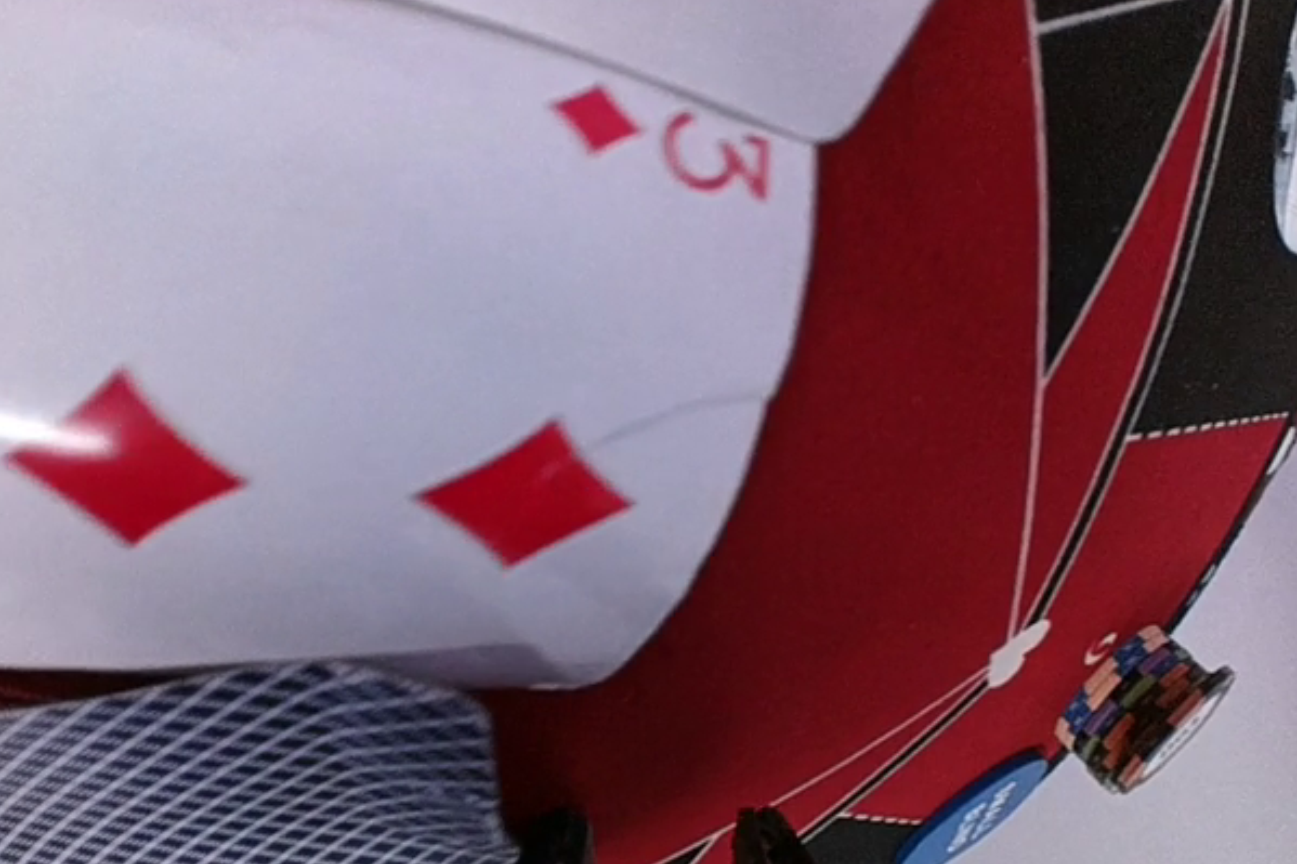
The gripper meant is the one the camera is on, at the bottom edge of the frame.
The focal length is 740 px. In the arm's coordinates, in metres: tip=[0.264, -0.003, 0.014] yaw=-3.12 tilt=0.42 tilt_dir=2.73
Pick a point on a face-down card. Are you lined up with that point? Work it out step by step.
Face-down card: pixel (211, 797)
Where the gripper would land: (646, 810)
Gap right in the image: about -0.048 m
Gap up in the image: about 0.034 m
Image right, in the arm's axes = (cos(yaw), sin(yaw)) = (cos(-3.12), sin(-3.12)) = (-1.000, -0.022)
Image up, in the arm's axes = (-sin(yaw), cos(yaw)) = (0.022, -1.000)
Move = gap right * image right + gap up * image up = -0.048 * (-1.000, -0.022) + 0.034 * (0.022, -1.000) = (0.049, -0.033) m
Target = tip + move = (0.264, -0.003) + (0.049, -0.033) = (0.313, -0.036) m
Length of the move = sqrt(0.049^2 + (-0.033)^2) = 0.059 m
Lined up (within 0.02 m)? 0.059 >= 0.02, so no
